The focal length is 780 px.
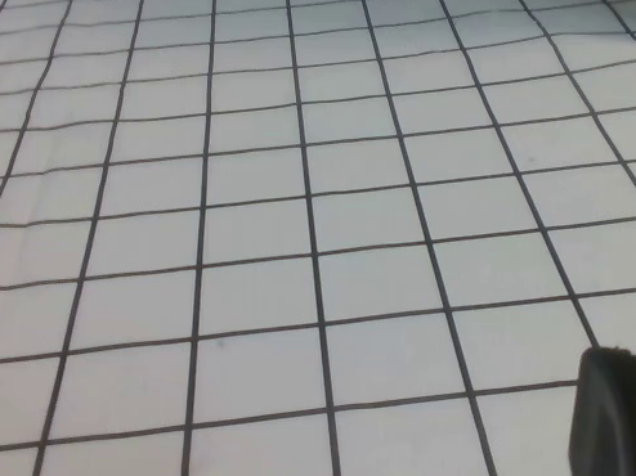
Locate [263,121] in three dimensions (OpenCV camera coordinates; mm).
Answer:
(-28, -60, 402)

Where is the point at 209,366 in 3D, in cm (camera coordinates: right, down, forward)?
(-3.9, 4.6, 28.3)

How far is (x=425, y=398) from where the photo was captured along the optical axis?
267 mm

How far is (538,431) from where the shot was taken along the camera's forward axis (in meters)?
0.254

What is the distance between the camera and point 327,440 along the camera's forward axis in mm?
257

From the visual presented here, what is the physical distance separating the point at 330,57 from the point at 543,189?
6.34 inches

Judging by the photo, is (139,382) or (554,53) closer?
(139,382)

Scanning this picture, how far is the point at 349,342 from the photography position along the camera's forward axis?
287mm

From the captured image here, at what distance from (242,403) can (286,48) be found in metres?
0.254

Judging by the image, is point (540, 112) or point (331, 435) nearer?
point (331, 435)

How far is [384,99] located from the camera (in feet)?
1.348

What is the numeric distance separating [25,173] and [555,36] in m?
0.298

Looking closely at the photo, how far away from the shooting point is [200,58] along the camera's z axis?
456 millimetres

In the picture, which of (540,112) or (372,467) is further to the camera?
(540,112)

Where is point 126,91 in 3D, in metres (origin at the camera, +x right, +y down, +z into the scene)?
(-0.105, -0.080, 0.433)

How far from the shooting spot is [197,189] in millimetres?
363

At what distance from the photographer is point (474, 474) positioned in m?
0.244

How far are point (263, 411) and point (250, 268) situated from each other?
0.072m

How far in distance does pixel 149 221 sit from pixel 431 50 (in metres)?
0.198

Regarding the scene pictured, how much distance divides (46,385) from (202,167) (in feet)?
0.440

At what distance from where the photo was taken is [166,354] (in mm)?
289
